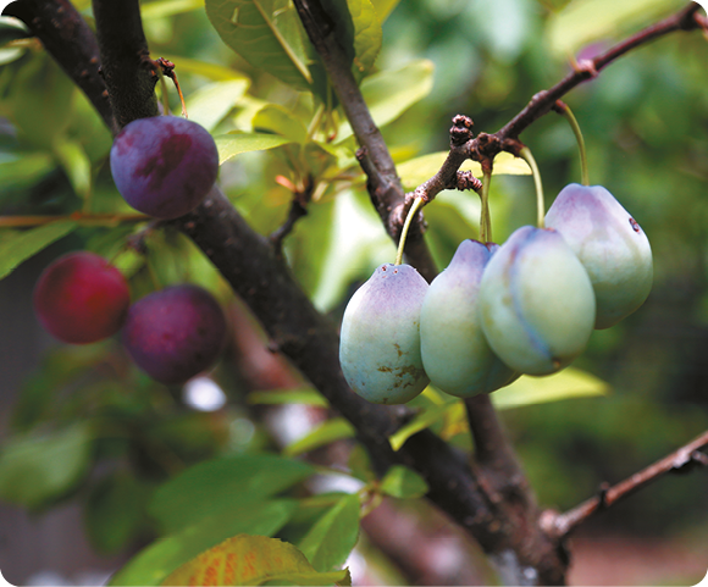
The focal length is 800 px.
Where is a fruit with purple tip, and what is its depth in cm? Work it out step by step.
Position in the image: (536, 302)
Endpoints: (530, 226), (542, 374)
Size in the image = √((542 - 530)² + (374 - 226)²) = 148 px
Actual size ≈ 4.3 cm
Depth = focal length · actual size / size in the image = 800 · 4.3 / 148 = 23.2 cm
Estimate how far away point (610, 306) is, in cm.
25.6
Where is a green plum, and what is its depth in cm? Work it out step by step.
Position in the image: (460, 328)
Endpoints: (460, 243), (463, 397)
Size in the image = √((463 - 460)² + (397 - 243)²) = 154 px
Actual size ≈ 4.8 cm
Depth = focal length · actual size / size in the image = 800 · 4.8 / 154 = 24.9 cm
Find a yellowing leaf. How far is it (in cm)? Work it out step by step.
Position in the image: (437, 159)
Endpoints: (397, 170), (525, 164)
Size in the image = √((525 - 397)² + (170 - 164)²) = 128 px
Actual size ≈ 5.6 cm
Depth = focal length · actual size / size in the image = 800 · 5.6 / 128 = 35.0 cm
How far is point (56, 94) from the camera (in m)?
0.466
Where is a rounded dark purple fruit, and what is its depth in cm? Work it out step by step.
Position in the image: (164, 165)
Endpoints: (111, 159), (217, 171)
Size in the image = √((217 - 111)² + (171 - 159)²) = 107 px
Actual size ≈ 3.8 cm
Depth = focal length · actual size / size in the image = 800 · 3.8 / 107 = 28.4 cm
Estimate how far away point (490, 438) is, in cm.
42.6
